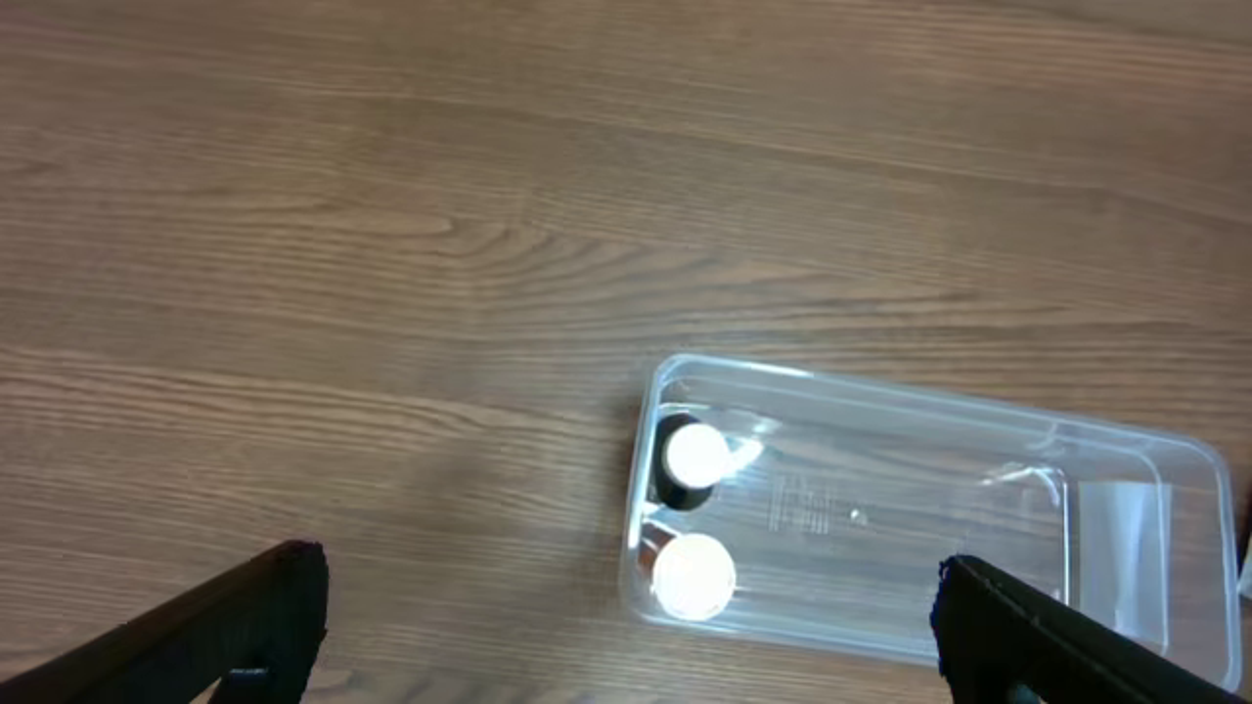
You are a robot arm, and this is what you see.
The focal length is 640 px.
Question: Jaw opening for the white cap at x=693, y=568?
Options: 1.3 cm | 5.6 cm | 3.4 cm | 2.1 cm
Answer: 3.4 cm

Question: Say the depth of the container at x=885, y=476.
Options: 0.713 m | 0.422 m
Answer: 0.422 m

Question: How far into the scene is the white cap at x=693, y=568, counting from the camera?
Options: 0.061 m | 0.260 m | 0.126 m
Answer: 0.260 m

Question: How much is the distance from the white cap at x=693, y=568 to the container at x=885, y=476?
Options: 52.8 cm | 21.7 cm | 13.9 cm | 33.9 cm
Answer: 21.7 cm

